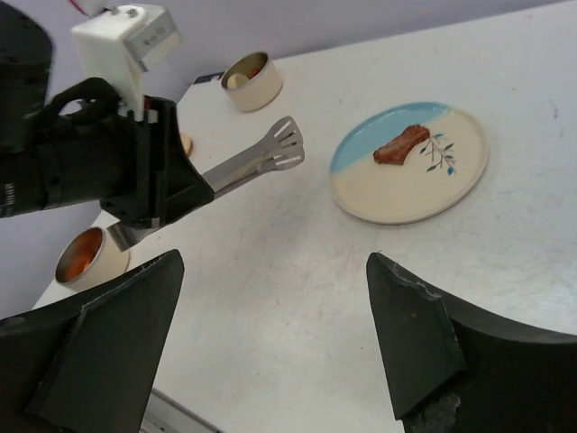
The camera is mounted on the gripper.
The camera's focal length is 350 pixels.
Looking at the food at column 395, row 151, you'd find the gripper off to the left in this shot.
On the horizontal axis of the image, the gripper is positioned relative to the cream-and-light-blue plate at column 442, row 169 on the left.
